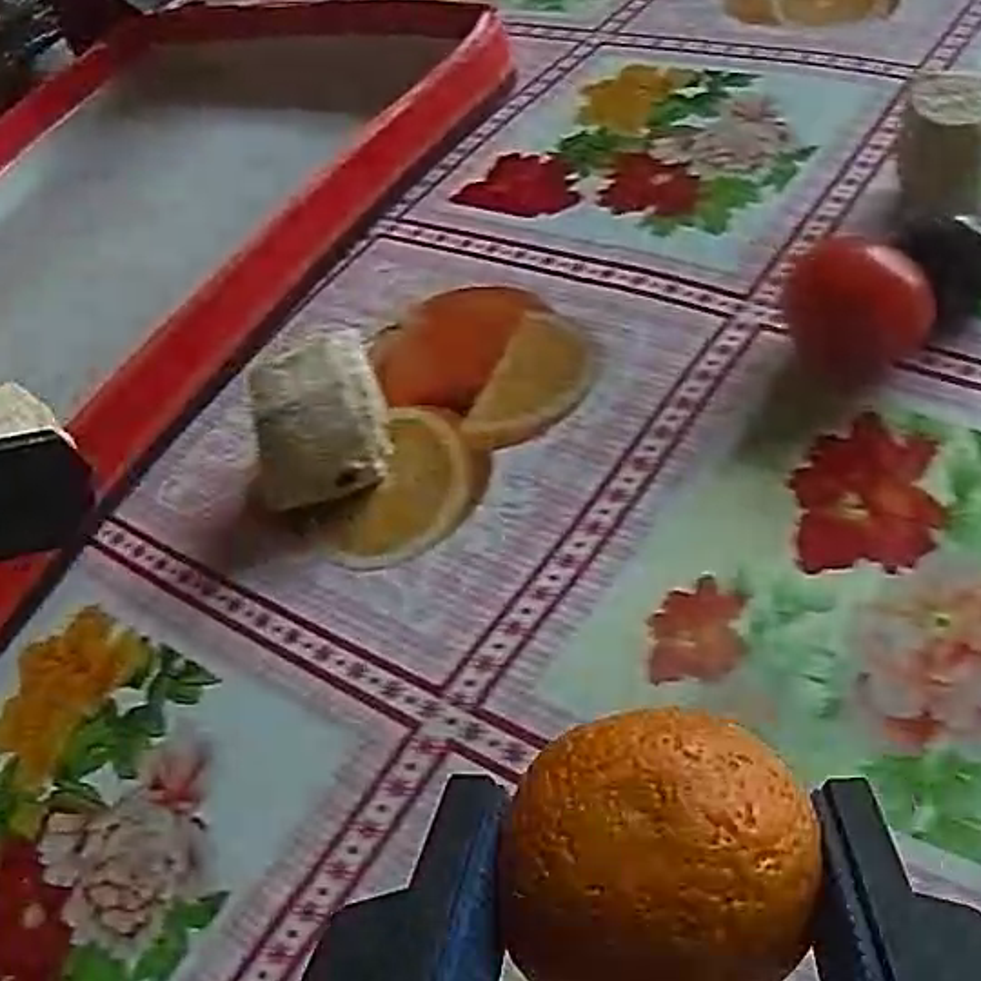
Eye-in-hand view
Advising a photographer using on-camera flash on two matching objects: which risks being underexposed, the orange at pixel (656, 840) or the red tomato at pixel (858, 307)? the red tomato
If this photo is mirrored horizontally, which side of the orange at pixel (656, 840) will the red tomato at pixel (858, 307) be on, left or right? left
If someone said the red tomato at pixel (858, 307) is nearer the camera than the orange at pixel (656, 840), would they be right or wrong? wrong
Turn the photo upside down with a half-turn. Is the red tomato at pixel (858, 307) then to the left or right of the orange at pixel (656, 840)? left
